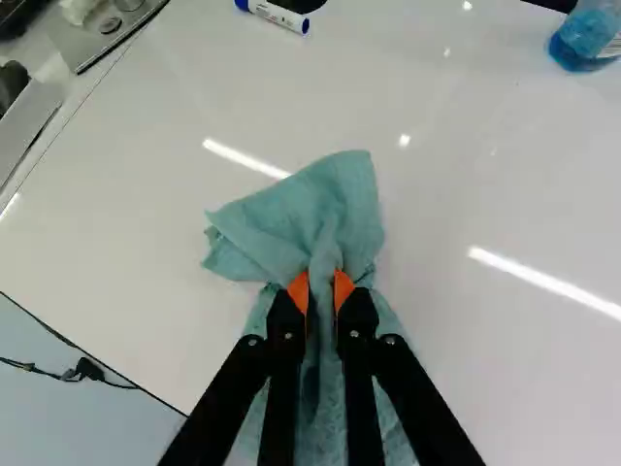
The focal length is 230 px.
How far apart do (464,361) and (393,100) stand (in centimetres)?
27.2

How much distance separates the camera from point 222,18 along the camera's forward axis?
31.9cm

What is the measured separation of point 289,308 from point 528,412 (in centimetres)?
21.0

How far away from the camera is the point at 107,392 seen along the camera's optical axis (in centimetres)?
92.6

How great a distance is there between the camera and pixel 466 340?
192mm

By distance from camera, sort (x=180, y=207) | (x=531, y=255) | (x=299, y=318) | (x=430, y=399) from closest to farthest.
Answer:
(x=430, y=399) < (x=299, y=318) < (x=531, y=255) < (x=180, y=207)

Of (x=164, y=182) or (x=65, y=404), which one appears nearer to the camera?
(x=164, y=182)

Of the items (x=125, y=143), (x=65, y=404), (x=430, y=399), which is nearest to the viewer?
(x=430, y=399)

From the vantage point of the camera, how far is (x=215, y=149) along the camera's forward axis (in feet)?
0.853

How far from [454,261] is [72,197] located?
16.17 inches

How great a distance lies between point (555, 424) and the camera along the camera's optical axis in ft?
0.558

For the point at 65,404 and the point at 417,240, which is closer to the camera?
the point at 417,240

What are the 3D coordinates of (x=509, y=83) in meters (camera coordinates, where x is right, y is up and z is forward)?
(0.221, 0.182, 0.258)

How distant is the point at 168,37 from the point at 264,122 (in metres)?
0.217

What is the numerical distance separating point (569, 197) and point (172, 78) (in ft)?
1.546

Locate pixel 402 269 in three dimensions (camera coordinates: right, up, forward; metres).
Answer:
(0.077, -0.025, 0.212)

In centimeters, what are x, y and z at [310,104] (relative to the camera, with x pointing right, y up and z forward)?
(-0.8, 16.0, 26.8)

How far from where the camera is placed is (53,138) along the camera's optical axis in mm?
282

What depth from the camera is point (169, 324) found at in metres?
0.211

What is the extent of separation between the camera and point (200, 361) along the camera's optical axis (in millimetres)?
200

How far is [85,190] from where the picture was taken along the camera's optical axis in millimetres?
257

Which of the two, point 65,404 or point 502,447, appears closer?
point 502,447

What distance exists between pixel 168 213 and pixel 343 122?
213 mm
